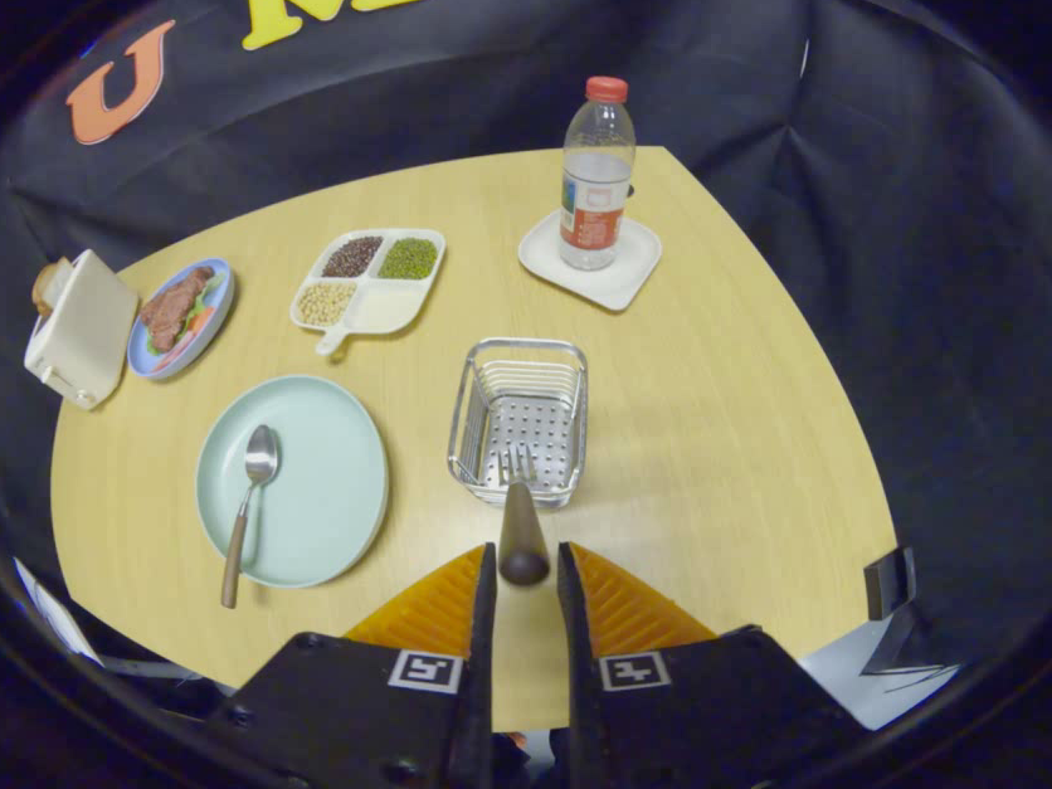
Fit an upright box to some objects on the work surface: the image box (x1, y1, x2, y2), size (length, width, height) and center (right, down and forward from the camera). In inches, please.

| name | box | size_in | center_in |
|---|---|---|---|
| light green plate | [195, 375, 388, 588] | [8.4, 8.2, 1.1] | [-8.5, 3.6, 11.8] |

